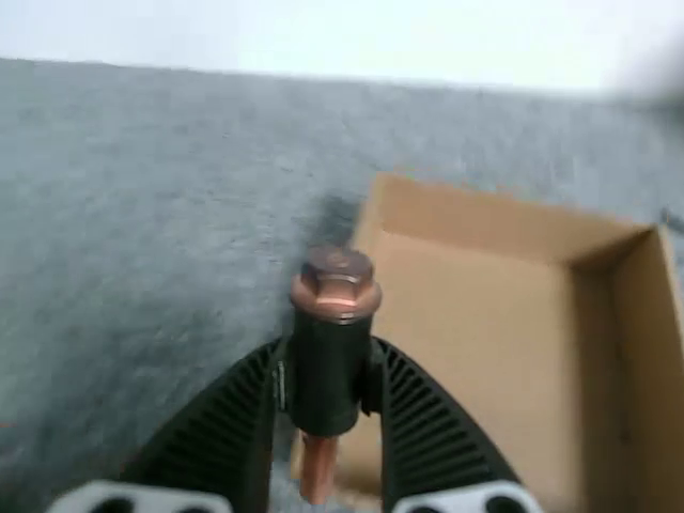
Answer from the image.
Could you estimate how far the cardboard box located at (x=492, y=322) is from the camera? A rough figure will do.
Around 0.26 meters.
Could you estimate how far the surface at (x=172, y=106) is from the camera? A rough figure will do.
Around 0.36 meters.
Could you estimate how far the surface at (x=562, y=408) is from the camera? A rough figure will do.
Around 0.24 meters.
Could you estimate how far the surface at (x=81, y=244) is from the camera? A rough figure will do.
Around 0.28 meters.
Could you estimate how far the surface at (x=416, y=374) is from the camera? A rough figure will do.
Around 0.11 meters.
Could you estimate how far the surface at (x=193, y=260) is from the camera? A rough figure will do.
Around 0.28 meters.
